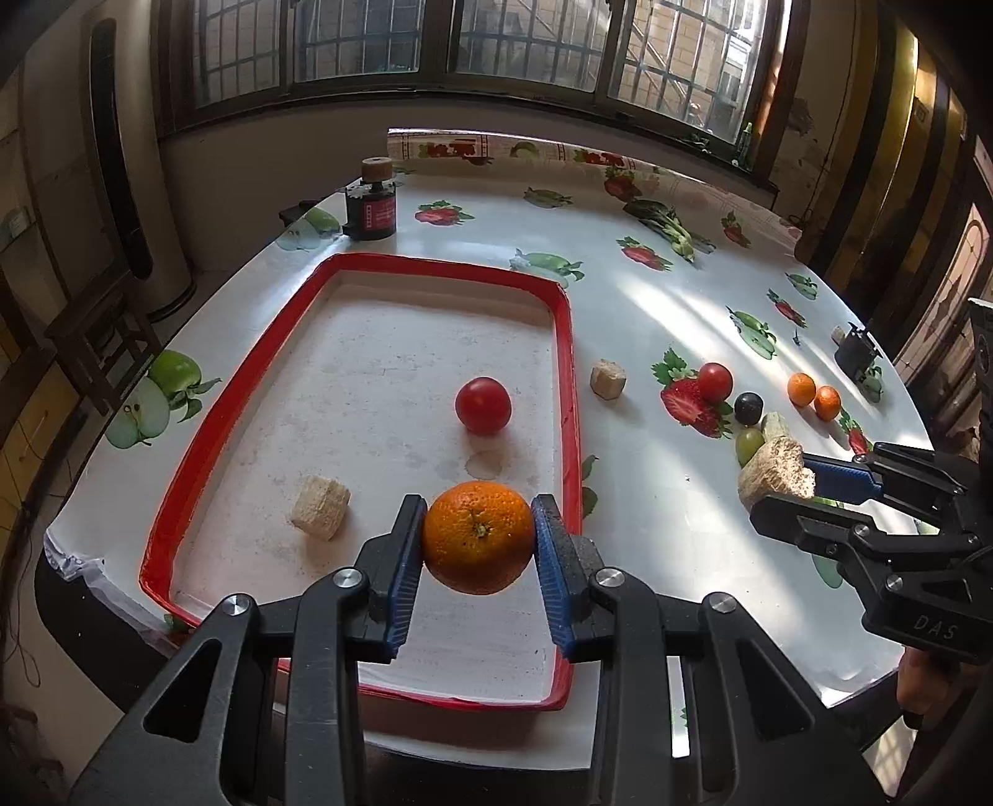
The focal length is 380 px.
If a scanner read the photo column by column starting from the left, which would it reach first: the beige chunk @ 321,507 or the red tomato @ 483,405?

the beige chunk

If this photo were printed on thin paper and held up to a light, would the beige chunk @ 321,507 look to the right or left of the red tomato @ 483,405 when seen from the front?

left

